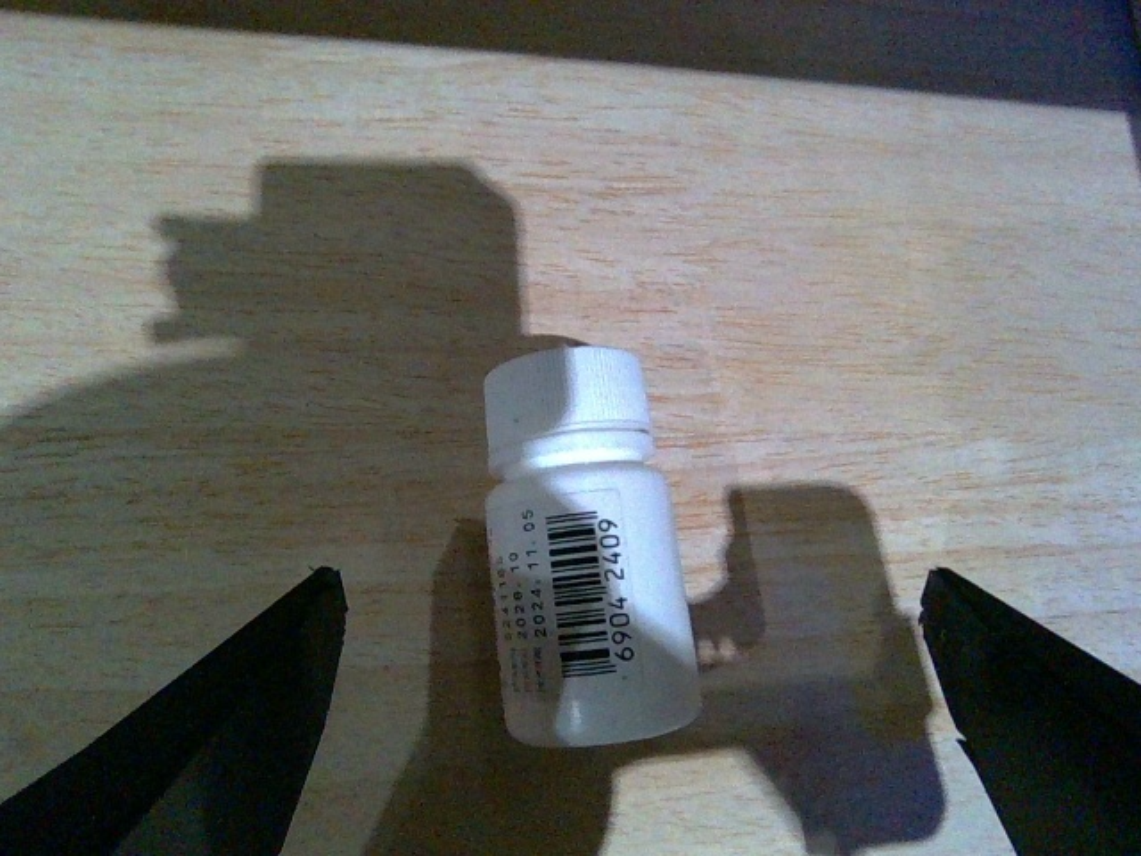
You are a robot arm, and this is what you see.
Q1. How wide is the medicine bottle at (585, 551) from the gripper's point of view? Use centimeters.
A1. 2.7 centimeters

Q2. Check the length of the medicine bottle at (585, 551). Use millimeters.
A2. 54 millimeters

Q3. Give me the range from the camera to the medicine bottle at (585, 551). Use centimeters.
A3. 9.7 centimeters

